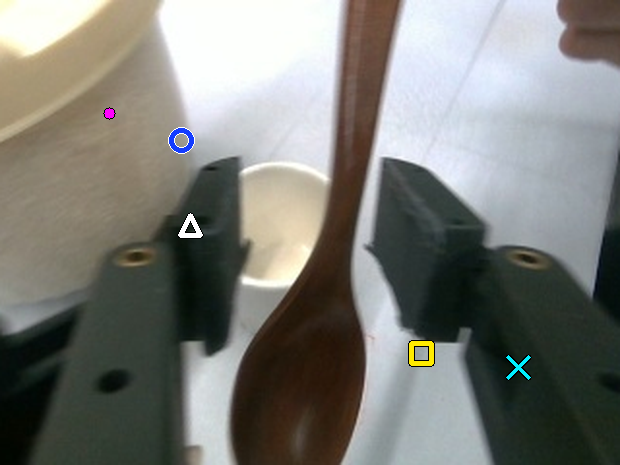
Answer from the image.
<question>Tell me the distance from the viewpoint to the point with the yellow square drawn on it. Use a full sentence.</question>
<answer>The z-distance from the camera to the point with the yellow square drawn on it is 21.4cm.</answer>
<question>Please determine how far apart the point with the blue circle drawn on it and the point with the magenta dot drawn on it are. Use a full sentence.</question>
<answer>The distance separating the point with the blue circle drawn on it and the point with the magenta dot drawn on it is roughly 7.1cm.</answer>
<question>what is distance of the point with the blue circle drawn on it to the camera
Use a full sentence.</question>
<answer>The camera depth at the point with the blue circle drawn on it is 22.8cm.</answer>
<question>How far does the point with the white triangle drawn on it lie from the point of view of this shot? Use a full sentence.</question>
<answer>From where the picture was taken, the point with the white triangle drawn on it is about 8.4cm away.</answer>
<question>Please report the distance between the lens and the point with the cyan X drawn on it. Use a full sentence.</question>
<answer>Seen from the camera, the point with the cyan X drawn on it lies at a depth of 6.6cm.</answer>
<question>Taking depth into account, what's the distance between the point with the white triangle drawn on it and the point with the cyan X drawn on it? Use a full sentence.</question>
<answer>The actual distance between the point with the white triangle drawn on it and the point with the cyan X drawn on it is close to 6.3cm.</answer>
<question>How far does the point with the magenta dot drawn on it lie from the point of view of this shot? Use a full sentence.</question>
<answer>Looking through the camera, the point with the magenta dot drawn on it is about 15.7cm away.</answer>
